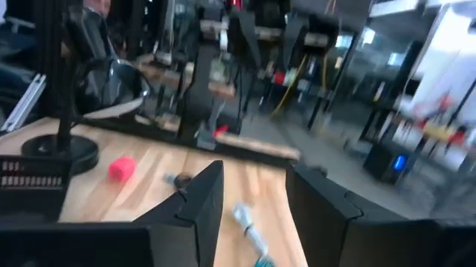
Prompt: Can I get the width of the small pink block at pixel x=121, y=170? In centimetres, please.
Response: 4.4 centimetres

